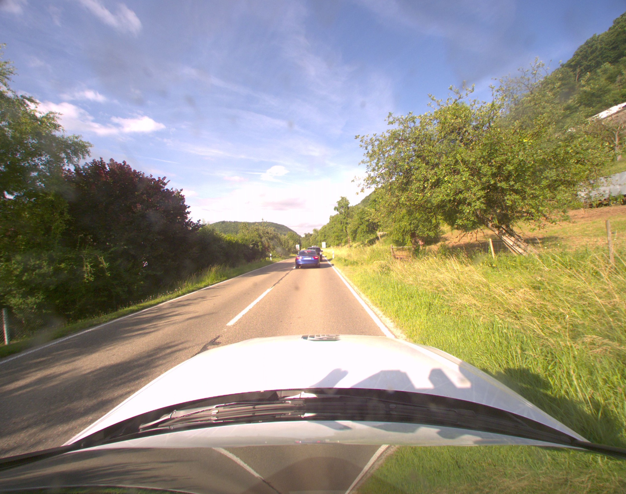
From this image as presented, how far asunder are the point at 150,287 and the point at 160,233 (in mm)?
3695

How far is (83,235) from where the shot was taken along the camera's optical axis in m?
10.1

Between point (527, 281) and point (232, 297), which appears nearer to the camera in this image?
point (527, 281)

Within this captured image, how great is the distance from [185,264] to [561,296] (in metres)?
15.7

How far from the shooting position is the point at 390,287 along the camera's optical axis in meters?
7.65

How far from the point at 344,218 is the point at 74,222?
118 feet

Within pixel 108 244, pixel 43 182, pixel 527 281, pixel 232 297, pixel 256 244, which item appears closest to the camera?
pixel 527 281

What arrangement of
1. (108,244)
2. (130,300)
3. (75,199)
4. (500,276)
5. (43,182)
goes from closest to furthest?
(500,276) → (43,182) → (75,199) → (108,244) → (130,300)

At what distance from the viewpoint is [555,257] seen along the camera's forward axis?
576 cm

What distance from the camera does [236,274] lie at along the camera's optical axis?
1432 cm

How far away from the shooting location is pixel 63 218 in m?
9.24

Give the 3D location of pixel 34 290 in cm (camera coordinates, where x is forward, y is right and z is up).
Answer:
(791, -955, -149)

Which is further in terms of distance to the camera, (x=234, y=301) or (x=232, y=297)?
(x=232, y=297)

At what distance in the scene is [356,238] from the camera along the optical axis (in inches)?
1490

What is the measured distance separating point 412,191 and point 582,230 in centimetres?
1348

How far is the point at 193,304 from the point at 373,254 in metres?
14.8

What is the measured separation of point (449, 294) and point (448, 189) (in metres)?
2.69

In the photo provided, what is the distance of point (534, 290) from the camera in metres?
3.97

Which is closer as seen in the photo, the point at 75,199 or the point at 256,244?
the point at 75,199

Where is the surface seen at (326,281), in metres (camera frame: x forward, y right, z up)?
(10.54, 0.41, -1.58)

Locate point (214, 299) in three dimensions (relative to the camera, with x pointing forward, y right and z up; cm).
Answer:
(732, -323, -165)

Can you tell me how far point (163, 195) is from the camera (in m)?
12.9

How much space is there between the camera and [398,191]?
850 cm
